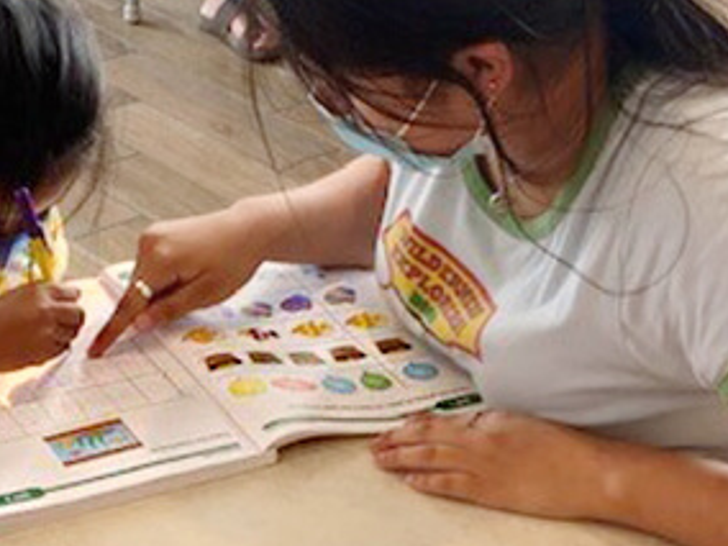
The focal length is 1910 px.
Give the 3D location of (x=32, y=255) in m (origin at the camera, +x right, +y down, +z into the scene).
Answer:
(-0.24, -0.01, 1.40)

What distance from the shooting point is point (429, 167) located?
1241 millimetres

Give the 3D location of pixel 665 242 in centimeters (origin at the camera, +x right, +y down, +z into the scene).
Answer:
(17, -2, 111)

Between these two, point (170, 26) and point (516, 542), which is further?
point (170, 26)

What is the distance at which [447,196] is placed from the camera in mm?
1307

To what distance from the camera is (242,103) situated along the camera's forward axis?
11.0 feet

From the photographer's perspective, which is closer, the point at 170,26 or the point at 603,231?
the point at 603,231

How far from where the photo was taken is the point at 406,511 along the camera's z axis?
1121 mm

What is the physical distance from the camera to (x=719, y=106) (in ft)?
3.72

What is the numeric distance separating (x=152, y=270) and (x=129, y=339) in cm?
5

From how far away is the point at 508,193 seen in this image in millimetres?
1244

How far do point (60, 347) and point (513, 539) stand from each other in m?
0.34

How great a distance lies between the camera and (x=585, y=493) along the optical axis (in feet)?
3.65

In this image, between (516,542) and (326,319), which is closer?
(516,542)

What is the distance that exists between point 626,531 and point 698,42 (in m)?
0.29

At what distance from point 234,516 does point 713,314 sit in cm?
30

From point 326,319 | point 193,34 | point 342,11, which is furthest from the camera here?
point 193,34

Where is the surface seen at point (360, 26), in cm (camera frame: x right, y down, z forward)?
(0, -14, 107)

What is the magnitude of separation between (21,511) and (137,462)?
0.09 metres

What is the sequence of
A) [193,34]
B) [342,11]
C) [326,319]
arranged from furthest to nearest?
[193,34] > [326,319] > [342,11]

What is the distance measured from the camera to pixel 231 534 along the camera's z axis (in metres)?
1.08

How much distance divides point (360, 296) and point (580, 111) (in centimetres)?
29

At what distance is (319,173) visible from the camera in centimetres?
310
